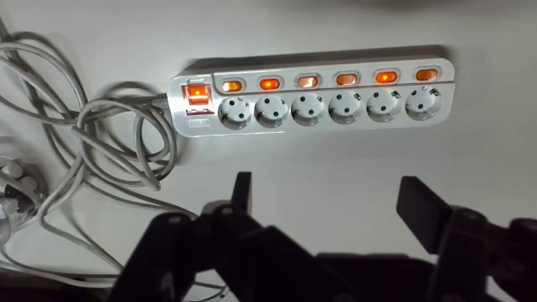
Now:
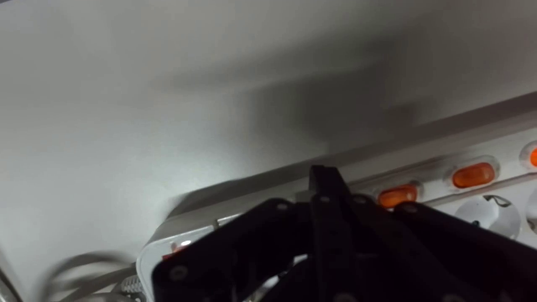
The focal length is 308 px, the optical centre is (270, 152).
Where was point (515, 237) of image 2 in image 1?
[358, 117]
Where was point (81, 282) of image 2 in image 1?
[126, 98]
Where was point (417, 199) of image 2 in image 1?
[317, 86]
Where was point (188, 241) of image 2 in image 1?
[197, 81]
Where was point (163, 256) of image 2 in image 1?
[182, 86]
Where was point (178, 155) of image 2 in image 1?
[198, 34]
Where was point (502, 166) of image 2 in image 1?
[362, 78]
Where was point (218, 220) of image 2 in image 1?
[214, 74]
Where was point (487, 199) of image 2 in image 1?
[350, 93]
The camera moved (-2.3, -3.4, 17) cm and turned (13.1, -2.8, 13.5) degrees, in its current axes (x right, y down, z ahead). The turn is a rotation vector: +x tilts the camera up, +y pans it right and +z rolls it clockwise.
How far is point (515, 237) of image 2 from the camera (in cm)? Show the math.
Same point in image 1: (358, 117)
Lens distortion: small
Corrected for the turn = (358, 117) rotated by (-13.1, 2.8, -13.5) degrees = (371, 165)
Shift in x = 371 − 515 = -144 px
Pixels from centre = 371 − 270 = 101 px
Depth = (focal length × move right − pixels from centre × move ahead) / shift = (308 × (-2.3) − 101 × 17) / (-144) = (-708.4 − 1717) / (-144) = -2425.4 / (-144) = 16.8 cm
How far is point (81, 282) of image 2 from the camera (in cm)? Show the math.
Same point in image 1: (126, 98)
Lens distortion: small
Corrected for the turn = (126, 98) rotated by (-13.1, 2.8, -13.5) degrees = (144, 201)
Shift in y = 201 − 282 = -81 px
Pixels from centre = 201 − 152 = 49 px
Depth = (focal length × move down − pixels from centre × move ahead) / shift = (308 × (-3.4) − 49 × 17) / (-81) = (-1047.2 − 833) / (-81) = -1880.2 / (-81) = 23.2 cm
